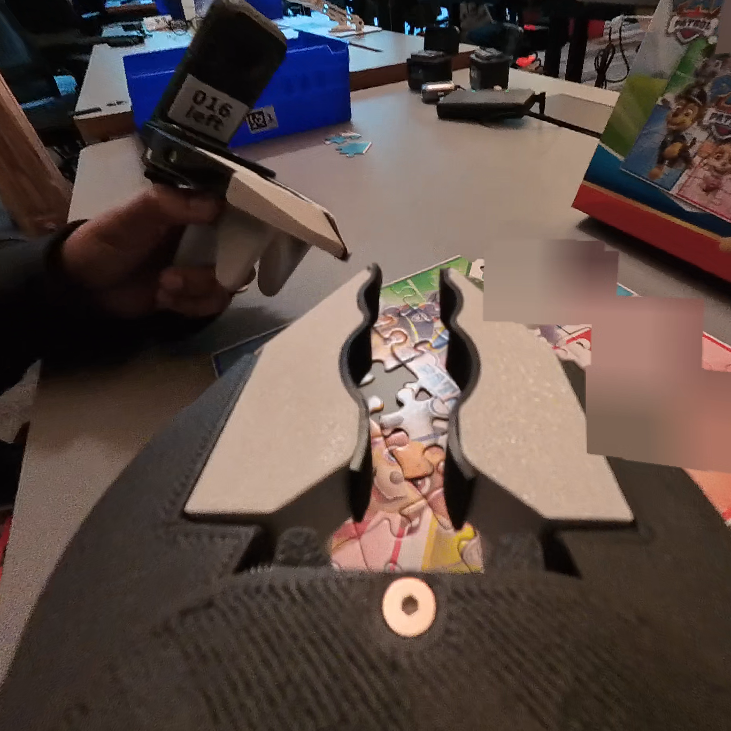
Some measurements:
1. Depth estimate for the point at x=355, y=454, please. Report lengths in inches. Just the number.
3.0
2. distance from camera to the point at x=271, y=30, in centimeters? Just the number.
23.8
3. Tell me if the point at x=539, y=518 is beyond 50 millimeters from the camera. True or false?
True.
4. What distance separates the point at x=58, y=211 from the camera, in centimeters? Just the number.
174.9
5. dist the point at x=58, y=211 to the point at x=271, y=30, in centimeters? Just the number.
192.5
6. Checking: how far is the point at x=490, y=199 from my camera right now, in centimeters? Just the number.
38.8
